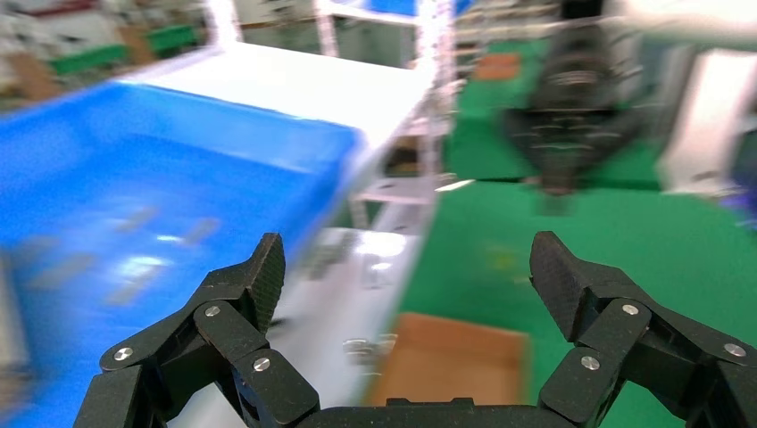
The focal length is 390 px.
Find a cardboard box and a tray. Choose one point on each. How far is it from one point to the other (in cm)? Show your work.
Cardboard box: pixel (455, 362), depth ≈ 55.9 cm
Tray: pixel (134, 179), depth ≈ 44.9 cm
Offset in the image plane ≈ 46.9 cm
Depth offset = 55.9 − 44.9 = 11.0 cm
Total distance = √(offset in the image plane² + depth offset²) = √(46.9² + 11.0²) = 48.2 cm
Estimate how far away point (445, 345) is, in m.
0.580
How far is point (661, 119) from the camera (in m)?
1.741
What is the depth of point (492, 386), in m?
0.523
